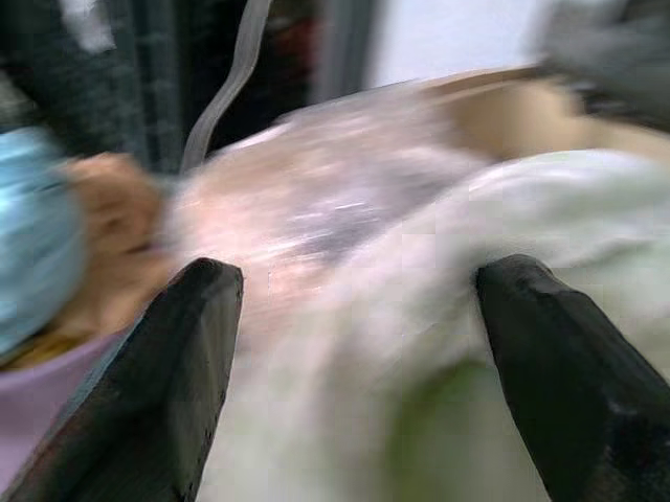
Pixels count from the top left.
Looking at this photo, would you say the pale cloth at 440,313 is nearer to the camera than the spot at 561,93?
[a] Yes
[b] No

[a]

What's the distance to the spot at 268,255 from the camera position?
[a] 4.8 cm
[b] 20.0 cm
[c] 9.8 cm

[b]

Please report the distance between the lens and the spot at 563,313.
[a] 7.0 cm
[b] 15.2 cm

[a]

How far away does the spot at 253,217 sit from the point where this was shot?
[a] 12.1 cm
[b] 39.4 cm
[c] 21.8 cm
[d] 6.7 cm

[c]

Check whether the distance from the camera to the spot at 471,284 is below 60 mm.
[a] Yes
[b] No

[b]

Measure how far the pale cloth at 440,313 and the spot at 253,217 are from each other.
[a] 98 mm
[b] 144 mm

[b]

